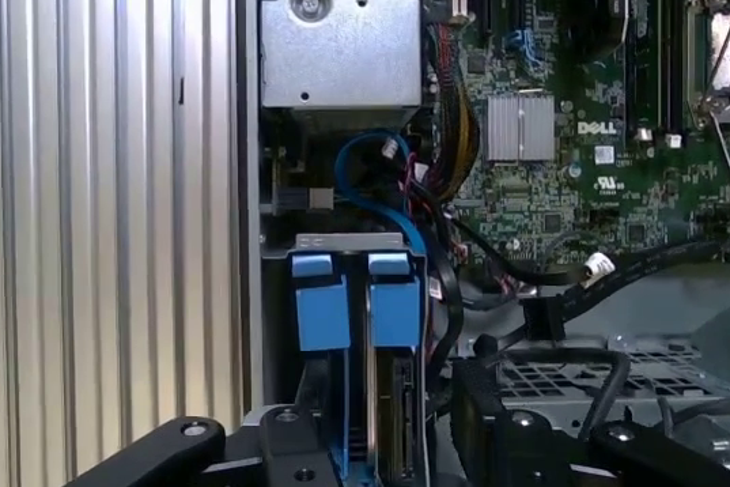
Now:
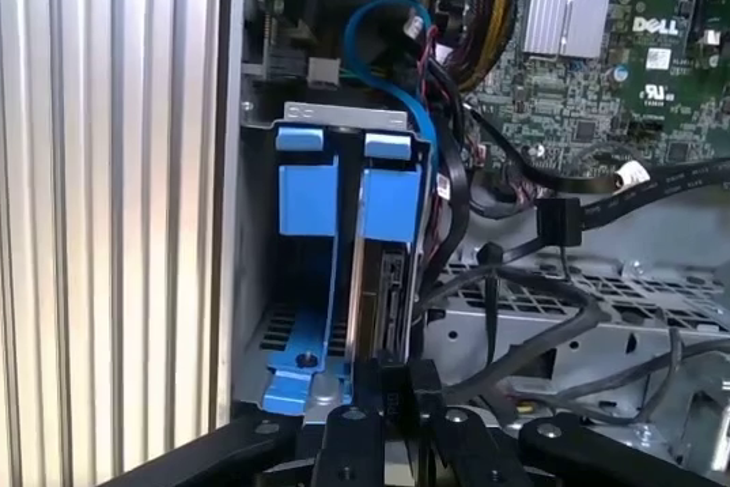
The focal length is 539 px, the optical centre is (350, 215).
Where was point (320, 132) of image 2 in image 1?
[328, 257]
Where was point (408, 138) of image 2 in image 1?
[405, 254]
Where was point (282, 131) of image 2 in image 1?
[295, 259]
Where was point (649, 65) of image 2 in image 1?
[597, 161]
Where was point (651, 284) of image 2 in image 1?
[636, 356]
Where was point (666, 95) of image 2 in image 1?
[617, 185]
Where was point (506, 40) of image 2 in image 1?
[474, 154]
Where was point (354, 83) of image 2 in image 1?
[345, 205]
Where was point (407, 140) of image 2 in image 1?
[404, 256]
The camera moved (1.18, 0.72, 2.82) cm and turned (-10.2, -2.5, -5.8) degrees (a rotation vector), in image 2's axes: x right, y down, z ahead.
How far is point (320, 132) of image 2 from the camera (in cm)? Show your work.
Match in image 1: (328, 257)
Lens distortion: small
Corrected for the turn = (328, 257) rotated by (10.2, 2.5, 5.8) degrees = (352, 160)
Shift in x = 352 - 320 = 32 px
Pixels from centre = 352 - 350 = 2 px
Depth = (focal length · move right - pixels from centre · move ahead) / shift = (539 · 1.18 - 2 · 2.82) / 32 = (636.02 - 5.64) / 32 = 630.38 / 32 = 19.7 cm
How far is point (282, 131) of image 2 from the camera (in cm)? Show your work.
Match in image 1: (295, 259)
Lens distortion: small
Corrected for the turn = (295, 259) rotated by (10.2, 2.5, 5.8) degrees = (319, 158)
Shift in x = 319 - 282 = 37 px
Pixels from centre = 319 - 350 = -31 px
Depth = (focal length · move right - pixels from centre · move ahead) / shift = (539 · 1.18 - (-31) · 2.82) / 37 = (636.02 - (-87.42)) / 37 = 723.44 / 37 = 19.6 cm
